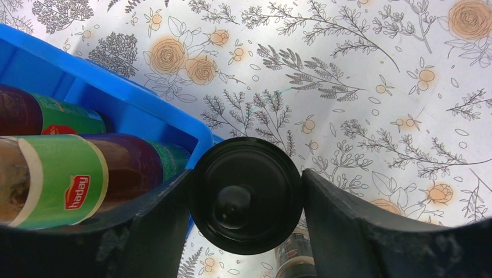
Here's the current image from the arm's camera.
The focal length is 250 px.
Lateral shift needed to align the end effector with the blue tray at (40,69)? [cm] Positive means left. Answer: 18.8
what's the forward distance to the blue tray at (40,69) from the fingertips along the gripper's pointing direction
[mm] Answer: 112
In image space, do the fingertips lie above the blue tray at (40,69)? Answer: no
